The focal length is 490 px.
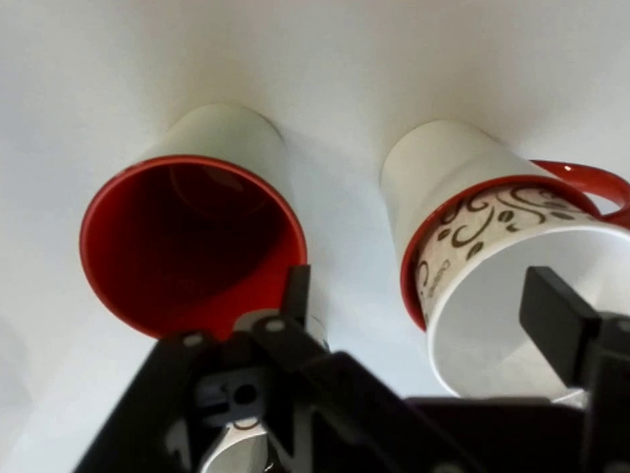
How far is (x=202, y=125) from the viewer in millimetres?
228

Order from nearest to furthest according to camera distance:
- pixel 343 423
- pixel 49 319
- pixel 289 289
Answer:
1. pixel 343 423
2. pixel 289 289
3. pixel 49 319

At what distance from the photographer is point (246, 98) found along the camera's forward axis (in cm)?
27.3

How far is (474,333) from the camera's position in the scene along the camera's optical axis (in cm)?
19.4

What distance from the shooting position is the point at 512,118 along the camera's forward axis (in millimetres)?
285

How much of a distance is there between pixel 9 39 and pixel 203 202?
12.6 cm

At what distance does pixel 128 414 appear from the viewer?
0.296 feet

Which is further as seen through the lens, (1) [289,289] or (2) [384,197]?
(2) [384,197]

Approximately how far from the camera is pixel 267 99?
27.4cm

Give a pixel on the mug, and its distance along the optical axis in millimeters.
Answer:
(442, 164), 224 millimeters

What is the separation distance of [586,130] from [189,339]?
0.904 ft

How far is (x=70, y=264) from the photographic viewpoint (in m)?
0.319

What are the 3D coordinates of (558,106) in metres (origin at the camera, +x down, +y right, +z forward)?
(-0.076, 0.142, 0.283)

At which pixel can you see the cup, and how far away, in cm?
(485, 226), 17.4 cm

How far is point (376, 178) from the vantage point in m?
0.300

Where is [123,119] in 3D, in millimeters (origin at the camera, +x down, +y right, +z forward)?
(-65, -106, 276)

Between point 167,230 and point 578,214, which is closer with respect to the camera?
point 578,214

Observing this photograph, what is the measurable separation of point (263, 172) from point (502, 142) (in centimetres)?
17.0

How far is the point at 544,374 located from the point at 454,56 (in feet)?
0.559
